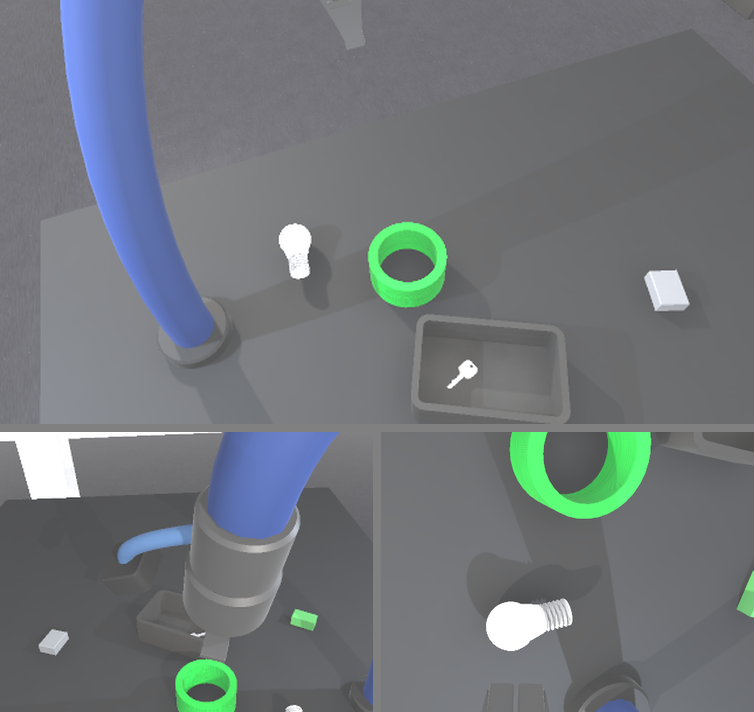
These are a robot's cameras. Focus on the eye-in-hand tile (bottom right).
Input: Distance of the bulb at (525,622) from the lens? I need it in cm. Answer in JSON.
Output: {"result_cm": 37}
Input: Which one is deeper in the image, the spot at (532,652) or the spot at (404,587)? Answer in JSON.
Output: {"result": "spot at (532,652)"}
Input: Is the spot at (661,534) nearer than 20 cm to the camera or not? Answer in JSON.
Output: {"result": false}
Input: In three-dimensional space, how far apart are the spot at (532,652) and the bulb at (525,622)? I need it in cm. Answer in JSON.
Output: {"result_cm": 7}
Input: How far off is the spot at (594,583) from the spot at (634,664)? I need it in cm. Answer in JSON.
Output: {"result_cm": 11}
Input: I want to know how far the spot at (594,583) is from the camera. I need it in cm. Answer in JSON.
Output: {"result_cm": 43}
